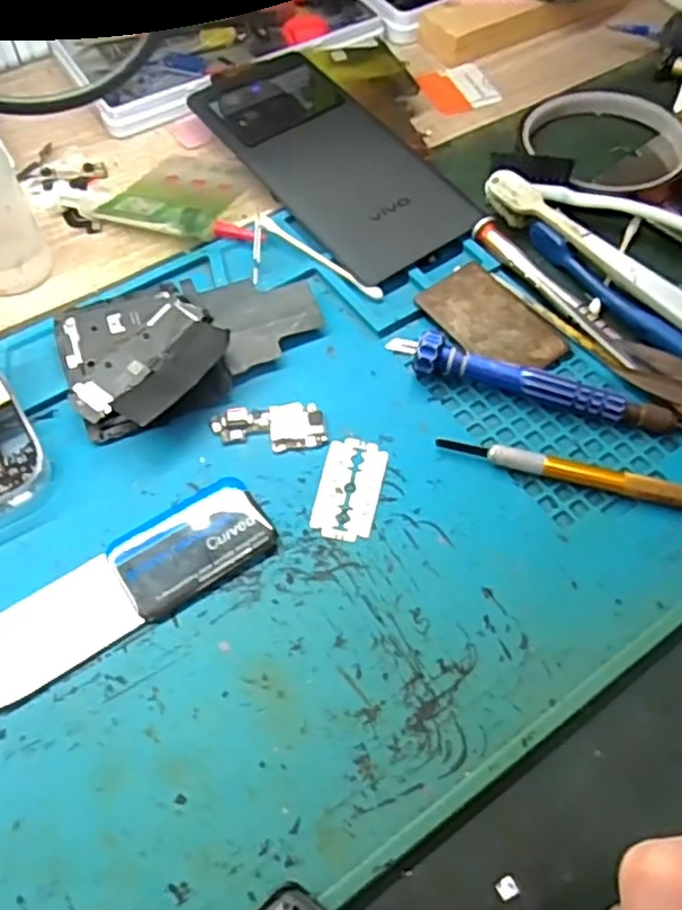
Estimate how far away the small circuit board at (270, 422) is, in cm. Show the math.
Edges: (211, 432), (325, 422)
Real span ≈ 4.4 cm
Span in the image = √((325 − 211)² + (432 − 422)²) = 114 px
Focal length ≈ 720 px
Depth = focal length × real span / span in the image = 720 × 4.4 / 114 = 27.8 cm
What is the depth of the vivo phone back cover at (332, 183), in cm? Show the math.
Edges: (239, 71), (428, 258)
Real span ≈ 13.2 cm
Span in the image = √((428 − 239)² + (258 − 71)²) = 266 px
Depth = focal length × real span / span in the image = 720 × 13.2 / 266 = 35.7 cm
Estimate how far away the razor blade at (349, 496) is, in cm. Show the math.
Edges: (361, 440), (336, 540)
Real span ≈ 3.8 cm
Span in the image = √((361 − 336)² + (540 − 440)²) = 103 px
Depth = focal length × real span / span in the image = 720 × 3.8 / 103 = 26.6 cm
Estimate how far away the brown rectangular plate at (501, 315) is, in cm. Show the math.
Edges: (441, 280), (544, 368)
Real span ≈ 5.8 cm
Span in the image = √((544 − 441)² + (368 − 280)²) = 135 px
Depth = focal length × real span / span in the image = 720 × 5.8 / 135 = 30.9 cm
